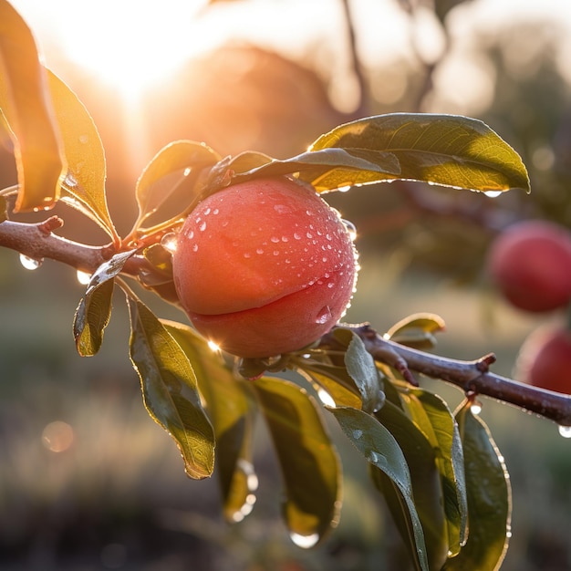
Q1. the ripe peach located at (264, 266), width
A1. ~6.4 cm

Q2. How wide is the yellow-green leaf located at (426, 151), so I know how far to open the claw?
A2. ~2.4 cm

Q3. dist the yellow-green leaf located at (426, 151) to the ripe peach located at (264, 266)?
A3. ~7.3 cm

